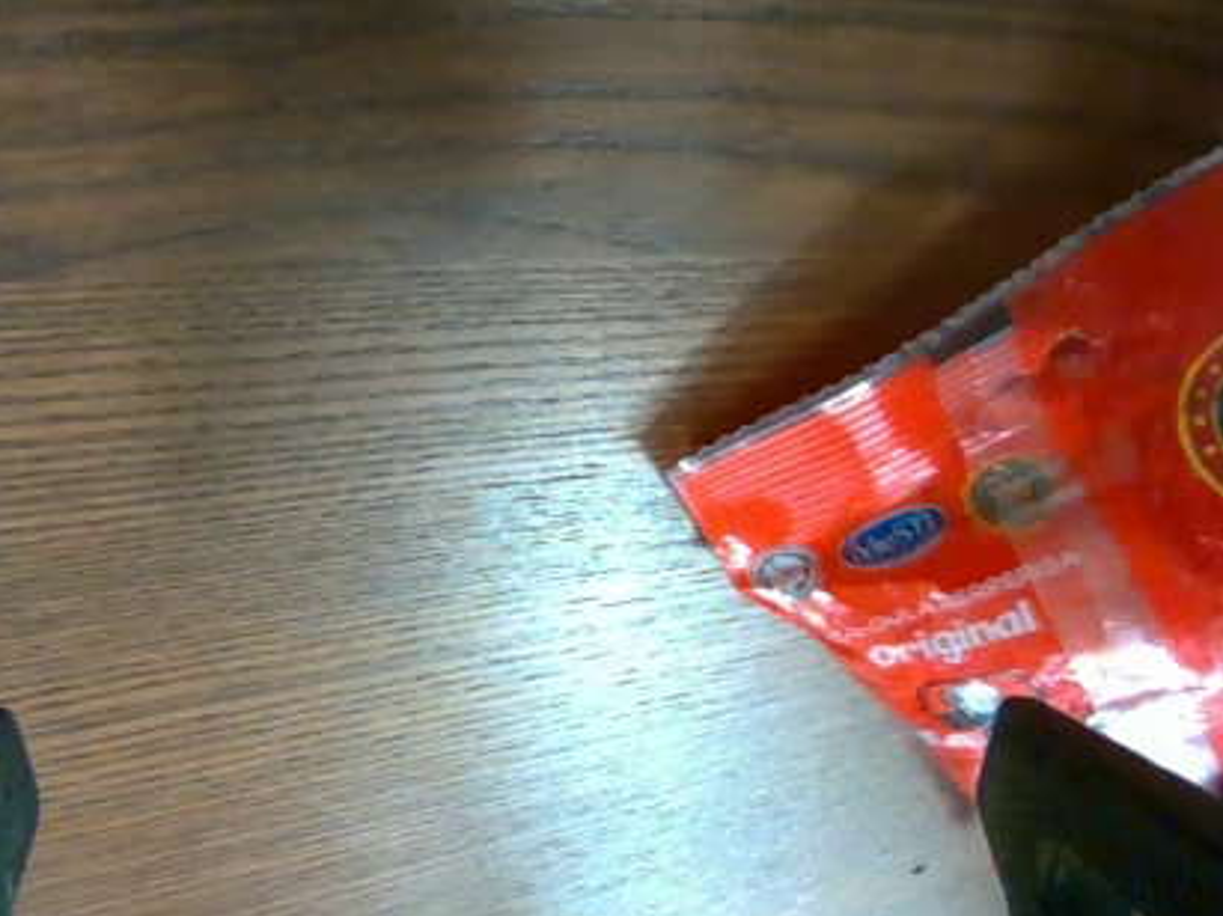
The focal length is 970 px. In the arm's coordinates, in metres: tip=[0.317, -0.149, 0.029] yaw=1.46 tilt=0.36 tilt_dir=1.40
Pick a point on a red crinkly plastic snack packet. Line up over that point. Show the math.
Red crinkly plastic snack packet: at (1111, 513)
Spot straight below the gripper: (398, 531)
Gap right in the picture ≈ 0.090 m
Gap up in the picture ≈ 0.004 m
Picture right, in the arm's axes = (cos(yaw), sin(yaw)) = (cos(1.46), sin(1.46)) = (0.111, 0.994)
Picture up, in the arm's axes = (-sin(yaw), cos(yaw)) = (-0.994, 0.111)
Move = gap right * picture right + gap up * picture up = 0.090 * (0.111, 0.994) + 0.004 * (-0.994, 0.111) = (0.006, 0.090) m
New position = tip + move = (0.317, -0.149) + (0.006, 0.090) = (0.323, -0.059) m
Distance to move = sqrt(0.006^2 + 0.090^2) = 0.090 m
Lined up already (within 0.02 m)? 0.090 >= 0.02, so no
